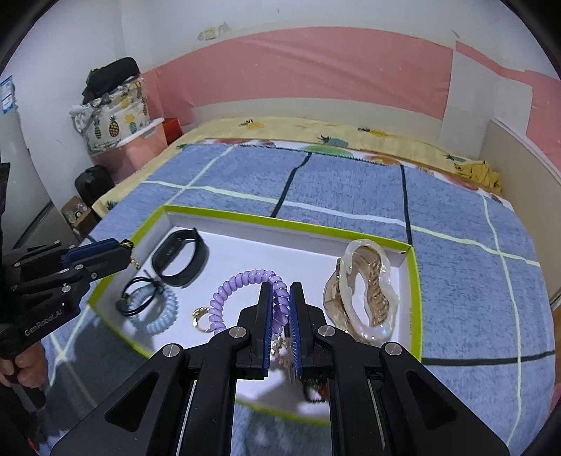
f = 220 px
Question: How much farther away does the spot at pixel (197, 120) sit than the spot at pixel (377, 338) in cm? Just the number.
Answer: 133.9

Question: I'd like to know which is nearer the camera: the spot at pixel (412, 145) or the spot at pixel (390, 182).
Answer: spot at pixel (390, 182)

Question: Please report the distance between the lens and the spot at pixel (170, 81). In cm, please. Just the number.
Answer: 123.9

Question: what depth is the spot at pixel (225, 118) at
In cm, please. Just the number.
Answer: 137.4

Question: Camera distance of the spot at pixel (397, 91) in cm? Just the number.
Answer: 84.7

Question: What is the distance between the spot at pixel (377, 338) and the spot at pixel (225, 118), measured point to point in cm? Just the number.
Answer: 162.5

Question: How far would I have to move to get from the spot at pixel (170, 81) to the spot at pixel (412, 145) in a straight line in cm? Just the number.
Answer: 179.5

